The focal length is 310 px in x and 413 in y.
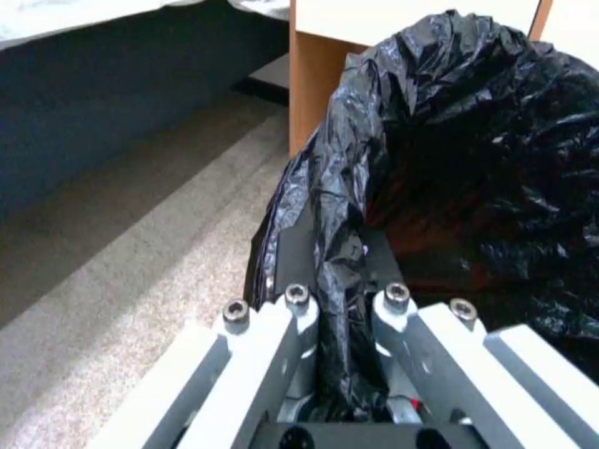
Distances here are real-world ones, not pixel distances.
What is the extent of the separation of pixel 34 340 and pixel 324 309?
0.592 metres

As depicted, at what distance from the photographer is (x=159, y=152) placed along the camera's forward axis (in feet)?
2.795

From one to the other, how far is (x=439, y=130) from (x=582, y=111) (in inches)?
2.81

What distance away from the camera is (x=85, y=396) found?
16.86 inches

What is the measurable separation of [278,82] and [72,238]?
0.722 m

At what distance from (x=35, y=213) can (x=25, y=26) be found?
50.7cm

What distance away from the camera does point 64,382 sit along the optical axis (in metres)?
0.440

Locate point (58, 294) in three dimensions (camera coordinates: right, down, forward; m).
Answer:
(-0.428, 0.095, 0.540)

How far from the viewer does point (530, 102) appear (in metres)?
0.157

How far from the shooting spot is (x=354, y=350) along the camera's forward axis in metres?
0.094

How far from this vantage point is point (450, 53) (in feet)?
0.463

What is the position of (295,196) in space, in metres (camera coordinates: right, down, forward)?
(-0.001, -0.009, 0.133)

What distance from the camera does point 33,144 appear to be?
1.187ft

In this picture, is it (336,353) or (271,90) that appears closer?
(336,353)

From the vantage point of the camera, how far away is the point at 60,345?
47.7 centimetres

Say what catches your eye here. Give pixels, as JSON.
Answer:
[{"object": "crinkled black bag", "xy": [474, 161]}]

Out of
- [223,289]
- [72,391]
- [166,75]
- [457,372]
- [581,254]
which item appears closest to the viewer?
[457,372]

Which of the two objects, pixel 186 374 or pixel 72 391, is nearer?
pixel 186 374
